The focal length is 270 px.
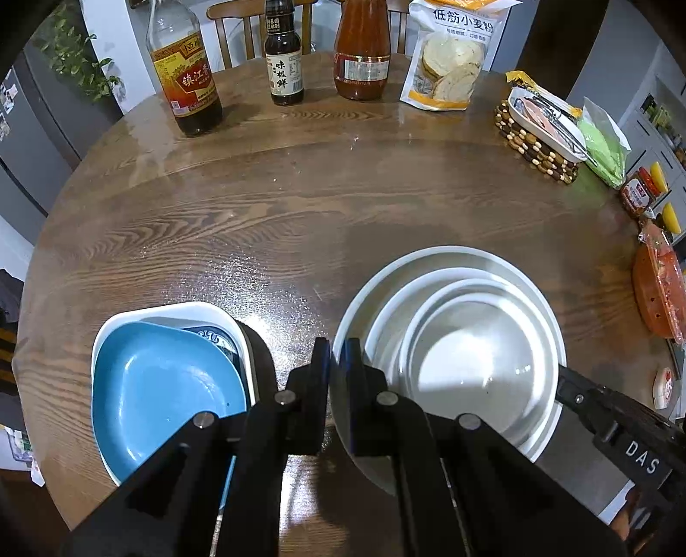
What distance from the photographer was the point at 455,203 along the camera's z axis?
23.0 cm

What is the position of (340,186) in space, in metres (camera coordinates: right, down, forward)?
(-0.002, -0.083, 0.231)

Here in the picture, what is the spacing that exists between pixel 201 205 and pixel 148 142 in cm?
20.8

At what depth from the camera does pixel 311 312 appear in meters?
0.184

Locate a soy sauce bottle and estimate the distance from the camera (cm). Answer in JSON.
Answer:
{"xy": [283, 62], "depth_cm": 23.1}

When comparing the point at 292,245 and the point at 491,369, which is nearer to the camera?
the point at 491,369

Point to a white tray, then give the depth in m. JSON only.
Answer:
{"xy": [538, 131], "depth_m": 0.244}

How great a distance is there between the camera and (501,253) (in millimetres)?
209

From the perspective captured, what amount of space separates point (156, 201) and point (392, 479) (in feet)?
1.022

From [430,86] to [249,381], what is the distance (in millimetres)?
366

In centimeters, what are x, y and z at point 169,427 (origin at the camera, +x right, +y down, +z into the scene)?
(-12.2, 10.4, 13.4)

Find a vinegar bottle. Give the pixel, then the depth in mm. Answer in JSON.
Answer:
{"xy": [185, 84], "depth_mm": 196}

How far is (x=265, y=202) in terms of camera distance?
8.76 inches

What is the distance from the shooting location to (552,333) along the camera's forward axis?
0.386 ft

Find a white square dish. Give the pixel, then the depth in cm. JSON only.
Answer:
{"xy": [179, 311], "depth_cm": 15.2}

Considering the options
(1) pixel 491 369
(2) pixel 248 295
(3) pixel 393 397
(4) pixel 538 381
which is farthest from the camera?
(2) pixel 248 295

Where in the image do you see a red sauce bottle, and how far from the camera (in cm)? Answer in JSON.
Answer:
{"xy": [363, 54], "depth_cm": 23.0}

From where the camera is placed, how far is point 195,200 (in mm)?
224

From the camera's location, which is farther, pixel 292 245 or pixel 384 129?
pixel 384 129

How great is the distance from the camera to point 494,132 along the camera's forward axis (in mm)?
293

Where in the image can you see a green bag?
[602,144]

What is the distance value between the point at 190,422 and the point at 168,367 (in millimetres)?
117

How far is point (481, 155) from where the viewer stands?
265 millimetres
